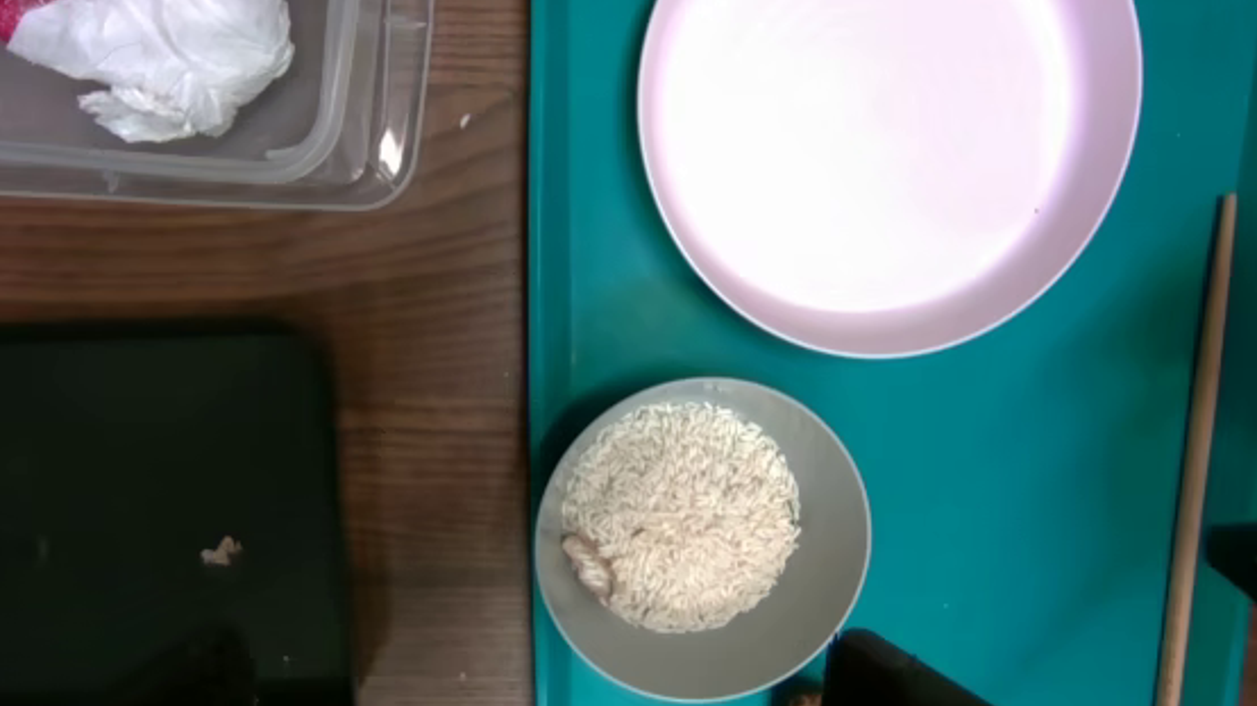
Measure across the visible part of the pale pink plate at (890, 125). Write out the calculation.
True size: about 17.8 cm
Edge pixels: (647, 171), (1124, 171)
Apparent size = 1124 - 647 = 477 px
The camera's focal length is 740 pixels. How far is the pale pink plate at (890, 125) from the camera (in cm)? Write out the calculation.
Depth = focal length * true size / apparent size = 740 * 17.8 / 477 = 27.6 cm
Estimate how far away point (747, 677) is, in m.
0.278
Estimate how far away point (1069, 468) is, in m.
0.312
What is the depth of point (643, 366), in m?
0.298
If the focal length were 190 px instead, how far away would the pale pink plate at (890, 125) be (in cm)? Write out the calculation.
Depth = focal length * true size / apparent size = 190 * 17.8 / 477 = 7.1 cm
